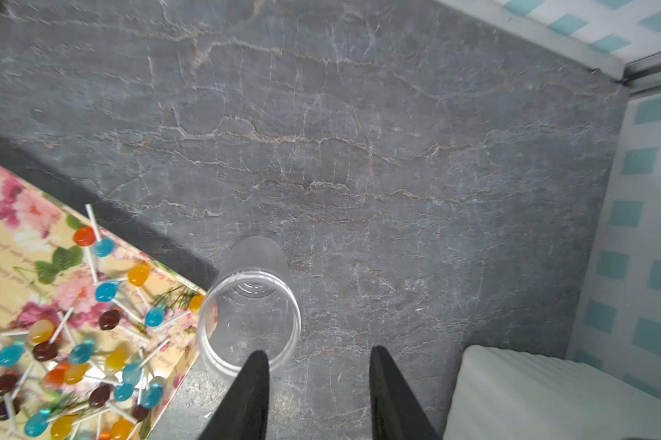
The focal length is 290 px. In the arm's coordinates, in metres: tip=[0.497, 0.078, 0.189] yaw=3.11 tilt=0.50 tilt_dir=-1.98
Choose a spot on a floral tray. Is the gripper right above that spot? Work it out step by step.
Floral tray: at (0, 264)
Where the gripper would land: (280, 270)
Gap right in the picture ≈ -0.215 m
Gap up in the picture ≈ 0.011 m
Picture right, in the arm's axes = (cos(yaw), sin(yaw)) = (cos(3.11), sin(3.11)) = (-1.000, 0.032)
Picture up, in the arm's axes = (-sin(yaw), cos(yaw)) = (-0.032, -1.000)
Move = gap right × picture right + gap up × picture up = -0.215 × (-1.000, 0.032) + 0.011 × (-0.032, -1.000) = (0.215, -0.018) m
Target = tip + move = (0.497, 0.078) + (0.215, -0.018) = (0.712, 0.060) m
Distance to move = √(0.215² + (-0.018)²) = 0.216 m
Lined up (within 0.02 m)? 0.216 ≥ 0.02, so no
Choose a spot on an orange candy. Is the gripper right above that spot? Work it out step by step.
Orange candy: at (85, 235)
Where the gripper would land: (280, 270)
Gap right in the picture ≈ -0.152 m
Gap up in the picture ≈ 0.032 m
Picture right, in the arm's axes = (cos(yaw), sin(yaw)) = (cos(3.11), sin(3.11)) = (-1.000, 0.032)
Picture up, in the arm's axes = (-sin(yaw), cos(yaw)) = (-0.032, -1.000)
Move = gap right × picture right + gap up × picture up = -0.152 × (-1.000, 0.032) + 0.032 × (-0.032, -1.000) = (0.151, -0.037) m
Target = tip + move = (0.497, 0.078) + (0.151, -0.037) = (0.648, 0.041) m
Distance to move = √(0.151² + (-0.037)²) = 0.155 m
Lined up (within 0.02 m)? 0.155 ≥ 0.02, so no
